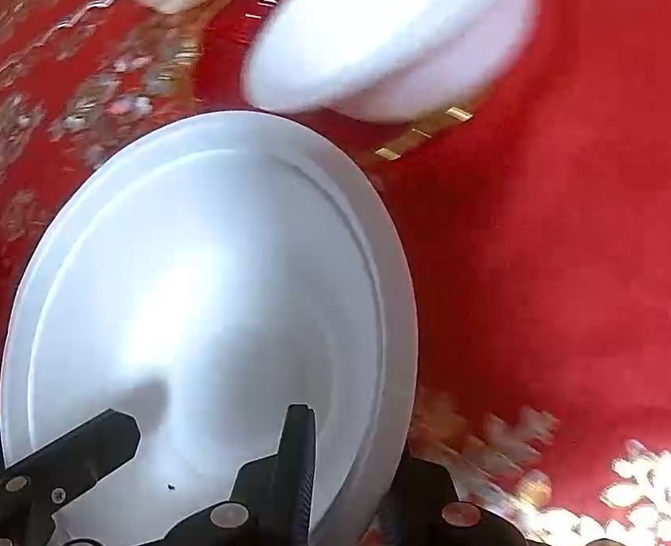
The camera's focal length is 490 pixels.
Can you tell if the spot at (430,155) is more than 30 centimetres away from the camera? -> Nope
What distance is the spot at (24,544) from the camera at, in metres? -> Roughly 0.092 metres
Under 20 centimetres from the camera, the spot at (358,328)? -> Yep
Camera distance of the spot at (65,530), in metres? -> Roughly 0.133 metres
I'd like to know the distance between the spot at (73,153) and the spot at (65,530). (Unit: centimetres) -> Roughly 25.3 centimetres
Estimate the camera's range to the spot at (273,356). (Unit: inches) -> Roughly 6.3 inches
